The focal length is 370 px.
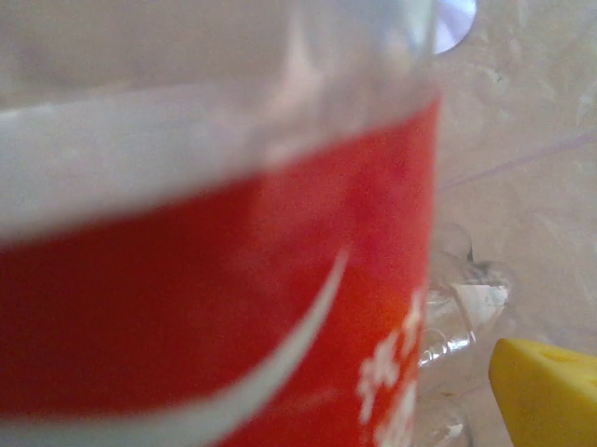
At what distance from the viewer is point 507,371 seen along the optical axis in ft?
0.283

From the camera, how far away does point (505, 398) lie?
8.8 centimetres

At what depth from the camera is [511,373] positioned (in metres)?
0.085

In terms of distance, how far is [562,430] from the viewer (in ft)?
0.228

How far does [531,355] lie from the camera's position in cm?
7.9

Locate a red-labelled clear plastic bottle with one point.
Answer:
[232,308]
